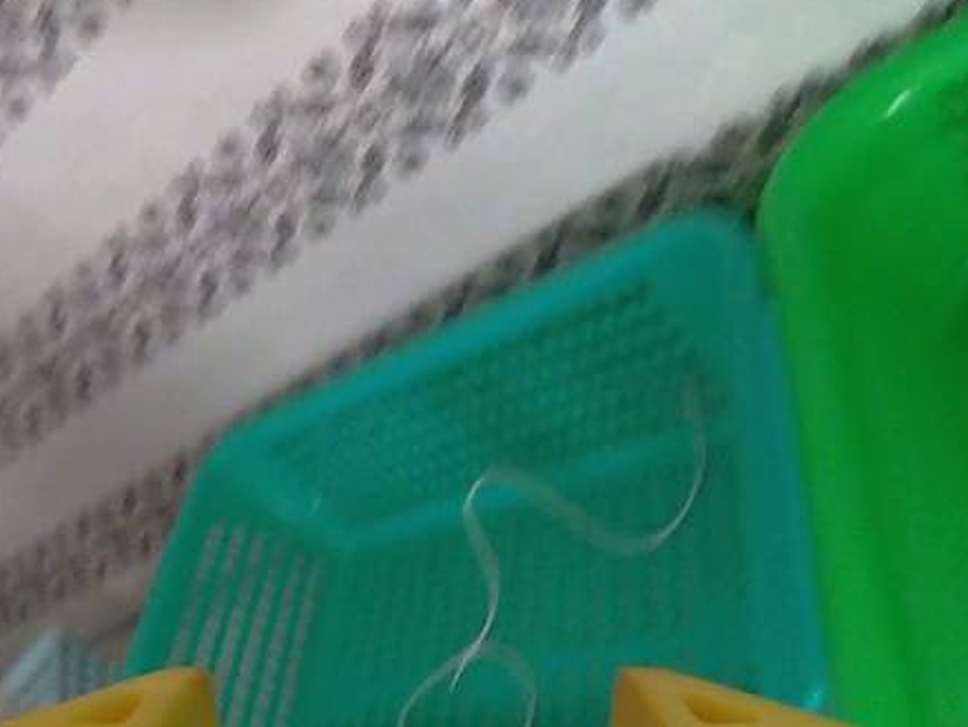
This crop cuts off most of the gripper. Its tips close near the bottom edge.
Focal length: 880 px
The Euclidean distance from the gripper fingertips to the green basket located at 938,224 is 34.5 centimetres.
